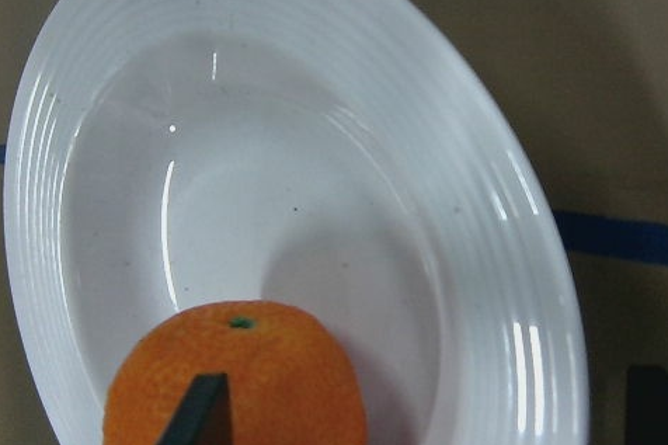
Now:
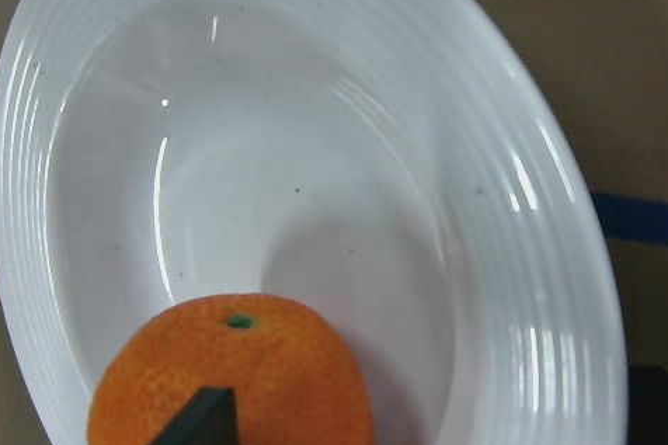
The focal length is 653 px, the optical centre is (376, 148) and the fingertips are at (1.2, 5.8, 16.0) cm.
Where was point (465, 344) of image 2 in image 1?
[449, 349]
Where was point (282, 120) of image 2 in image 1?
[281, 144]
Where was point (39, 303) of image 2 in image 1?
[53, 317]
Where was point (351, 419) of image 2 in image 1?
[342, 411]
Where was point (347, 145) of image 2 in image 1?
[341, 167]
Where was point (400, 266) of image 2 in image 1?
[390, 278]
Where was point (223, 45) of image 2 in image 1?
[226, 76]
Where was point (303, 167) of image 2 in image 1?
[301, 188]
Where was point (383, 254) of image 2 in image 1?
[374, 267]
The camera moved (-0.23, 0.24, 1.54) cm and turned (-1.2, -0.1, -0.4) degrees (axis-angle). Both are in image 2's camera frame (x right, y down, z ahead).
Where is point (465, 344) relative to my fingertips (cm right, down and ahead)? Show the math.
Same point in image 1: (449, 349)
Lens distortion: small
Without the rotation = (449, 349) rotated by (1.2, 0.1, 0.4) degrees = (448, 335)
Disparity in x = 448 - 465 = -17 px
Pixels from centre = 448 - 376 = 72 px
Depth = (focal length * move right - pixels from centre * move ahead) / disparity = (653 * (-0.23) - 72 * 1.54) / (-17) = (-150.19 - 110.88) / (-17) = -261.07 / (-17) = 15.4 cm
Right of the camera = (x - centre x) * depth / focal length = (465 - 376) * 15.4 / 653 = 2.1 cm
Down from the camera = (y - centre y) * depth / focal length = (344 - 148) * 15.4 / 653 = 4.6 cm
From the fingertips = (right, down, depth) - fingertips = (2.1, 4.6, 15.4) - (1.2, 5.8, 16.0) = (0.9, -1.2, -0.6) cm
Would the fingertips close on that exact spot? maybe
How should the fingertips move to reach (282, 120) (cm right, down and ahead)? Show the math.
Same point in image 1: (281, 144)
Lens distortion: small
Without the rotation = (281, 144) rotated by (1.2, 0.1, 0.4) degrees = (282, 130)
Disparity in y = 130 - 120 = 10 px
Pixels from centre = 130 - 148 = -18 px
Depth = (focal length * move down - pixels from centre * move ahead) / disparity = (653 * 0.24 - (-18) * 1.54) / 10 = (156.72 - (-27.72)) / 10 = 184.44 / 10 = 18.4 cm
Right of the camera = (x - centre x) * depth / focal length = (282 - 376) * 18.4 / 653 = -2.6 cm
Down from the camera = (y - centre y) * depth / focal length = (120 - 148) * 18.4 / 653 = -0.8 cm
From the fingertips = (right, down, depth) - fingertips = (-2.6, -0.8, 18.4) - (1.2, 5.8, 16.0) = (-3.8, -6.6, 2.4) cm
Would the fingertips close on that exact spot? no
